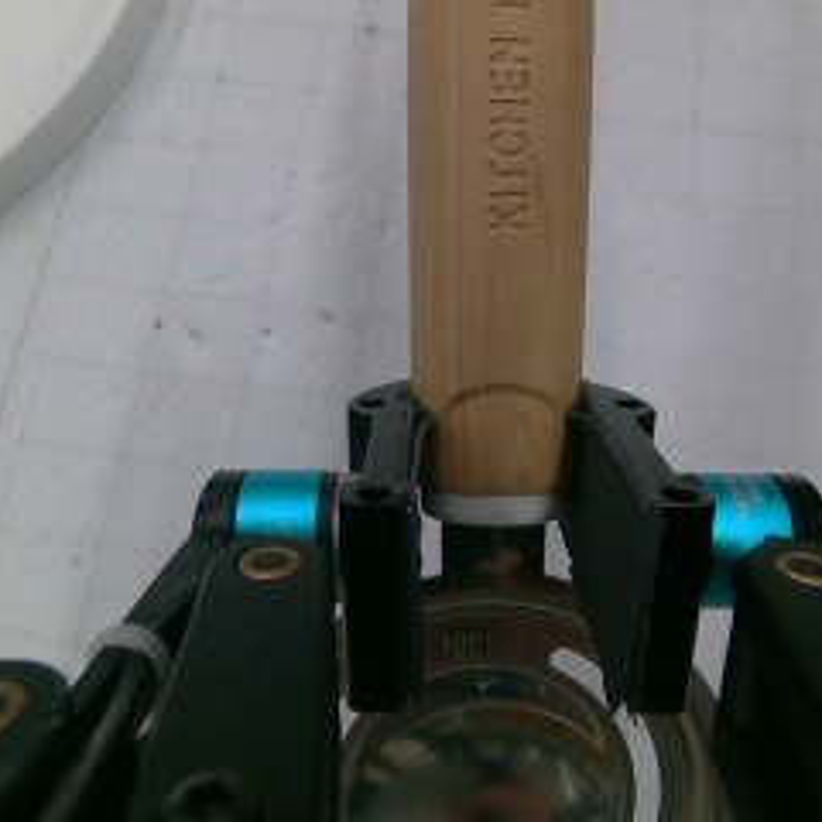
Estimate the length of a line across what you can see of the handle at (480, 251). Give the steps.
Real size ~ 2.0 cm
Edges: (412, 251), (583, 251)
Size in pixels = 583 - 412 = 171 px
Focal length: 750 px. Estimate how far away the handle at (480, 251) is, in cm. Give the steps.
Distance = focal length * real size / size in pixels = 750 * 2.0 / 171 = 8.8 cm
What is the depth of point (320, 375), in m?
0.17
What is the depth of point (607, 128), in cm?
18.1
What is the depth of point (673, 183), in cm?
17.6
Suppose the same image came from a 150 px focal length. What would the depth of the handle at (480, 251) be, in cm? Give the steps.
Distance = focal length * real size / size in pixels = 150 * 2.0 / 171 = 1.8 cm
